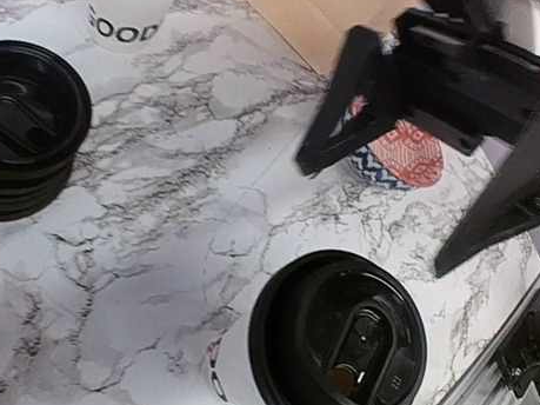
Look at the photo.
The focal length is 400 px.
the point at (x=171, y=241) rearward offset from the point at (x=297, y=304):
12.0 cm
the point at (x=528, y=10) distance from lens:
14.9 cm
the point at (x=365, y=269) z distance from camera:
16.5 cm
the point at (x=528, y=10) / the point at (x=457, y=370) distance:
32.0 cm
